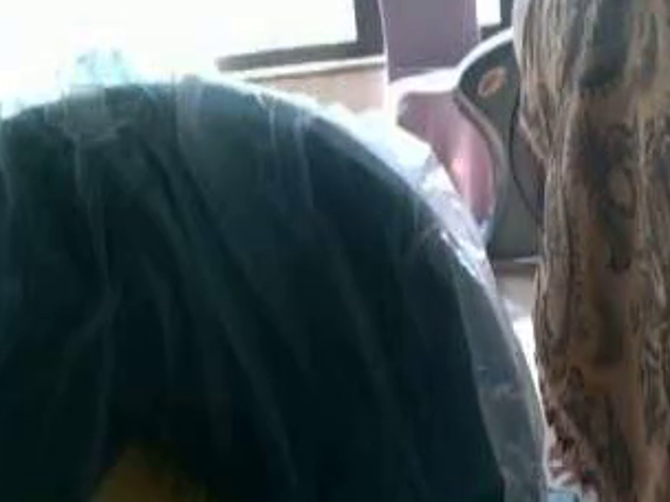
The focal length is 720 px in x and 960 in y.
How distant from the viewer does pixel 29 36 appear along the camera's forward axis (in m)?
3.010

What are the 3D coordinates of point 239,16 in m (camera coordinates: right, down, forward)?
(-0.371, -0.716, 3.093)

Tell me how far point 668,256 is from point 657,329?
0.036 m

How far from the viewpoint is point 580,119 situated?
45.0 cm

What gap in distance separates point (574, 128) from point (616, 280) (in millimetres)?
84

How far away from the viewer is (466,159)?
7.651 ft

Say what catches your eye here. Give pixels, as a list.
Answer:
- trash bin (168, 333)

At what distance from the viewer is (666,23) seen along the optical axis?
0.356 meters

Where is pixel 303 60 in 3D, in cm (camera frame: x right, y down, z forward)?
(-11.5, -58.3, 304.3)

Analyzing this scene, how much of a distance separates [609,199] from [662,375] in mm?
97

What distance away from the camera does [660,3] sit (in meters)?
0.365

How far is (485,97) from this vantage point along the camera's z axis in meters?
2.014

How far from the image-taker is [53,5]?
296.4 cm

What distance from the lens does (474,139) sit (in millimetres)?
2321

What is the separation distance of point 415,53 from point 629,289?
236.3 cm
